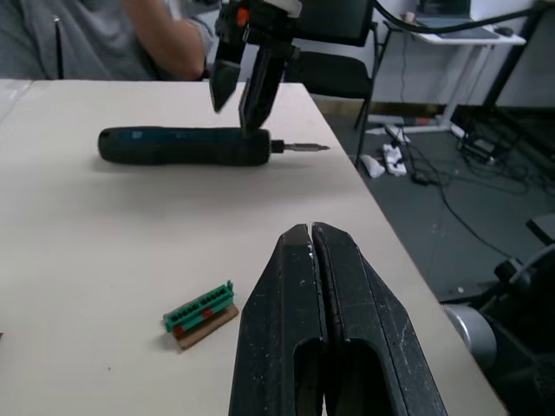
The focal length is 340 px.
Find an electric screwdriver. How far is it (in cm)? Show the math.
Pixel: (122, 145)
Edge pixels: (98, 145), (328, 147)
Span in the image = sqrt((328 - 98)^2 + (147 - 145)^2) = 230 px
Real span ≈ 25.3 cm
Depth = focal length * real span / span in the image = 340 * 25.3 / 230 = 37.4 cm
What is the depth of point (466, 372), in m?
0.221
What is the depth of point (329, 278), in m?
0.069
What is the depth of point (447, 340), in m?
0.238
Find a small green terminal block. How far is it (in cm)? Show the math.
Pixel: (192, 314)
Edge pixels: (165, 328), (233, 292)
Span in the image = sqrt((233 - 165)^2 + (328 - 292)^2) = 77 px
Real span ≈ 4.6 cm
Depth = focal length * real span / span in the image = 340 * 4.6 / 77 = 20.3 cm
